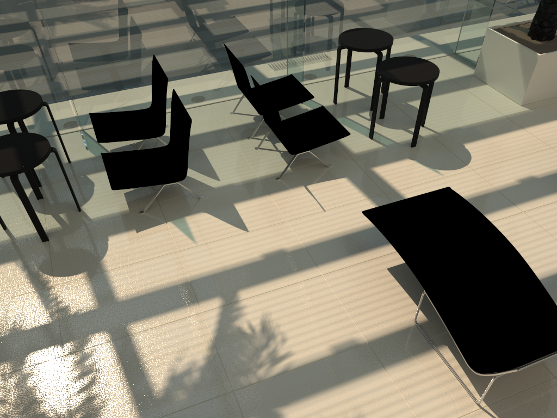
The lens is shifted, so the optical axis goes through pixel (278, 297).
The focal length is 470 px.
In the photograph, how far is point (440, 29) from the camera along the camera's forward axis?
6989 mm

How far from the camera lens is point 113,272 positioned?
4.34 meters

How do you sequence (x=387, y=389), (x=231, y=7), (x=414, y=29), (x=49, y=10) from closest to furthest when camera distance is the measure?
(x=387, y=389) < (x=49, y=10) < (x=231, y=7) < (x=414, y=29)

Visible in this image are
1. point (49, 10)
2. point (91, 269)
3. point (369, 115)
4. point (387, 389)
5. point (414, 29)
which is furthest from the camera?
point (414, 29)

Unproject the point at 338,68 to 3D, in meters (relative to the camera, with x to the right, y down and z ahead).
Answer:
(0.76, -2.91, 6.04)

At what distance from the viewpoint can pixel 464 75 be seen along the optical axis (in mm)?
6897

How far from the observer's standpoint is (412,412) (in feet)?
11.1

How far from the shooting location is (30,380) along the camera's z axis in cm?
360

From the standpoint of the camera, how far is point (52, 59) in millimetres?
5360

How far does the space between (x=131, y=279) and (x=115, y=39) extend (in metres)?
3.09

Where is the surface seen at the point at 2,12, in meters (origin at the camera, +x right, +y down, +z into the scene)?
(-2.84, -2.94, 4.90)

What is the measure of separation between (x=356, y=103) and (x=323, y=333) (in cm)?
391

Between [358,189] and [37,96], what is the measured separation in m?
3.54

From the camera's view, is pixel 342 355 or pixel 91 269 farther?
pixel 91 269

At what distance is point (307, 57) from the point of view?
21.4ft

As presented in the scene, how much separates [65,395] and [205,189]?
2647mm

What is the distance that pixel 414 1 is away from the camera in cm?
654

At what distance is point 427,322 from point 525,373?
2.65ft

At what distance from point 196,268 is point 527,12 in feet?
22.6

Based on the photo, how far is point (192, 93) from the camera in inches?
246

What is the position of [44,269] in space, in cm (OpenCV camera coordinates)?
(-216, -26, 439)

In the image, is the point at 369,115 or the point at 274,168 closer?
the point at 274,168

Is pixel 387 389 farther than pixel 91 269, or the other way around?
pixel 91 269
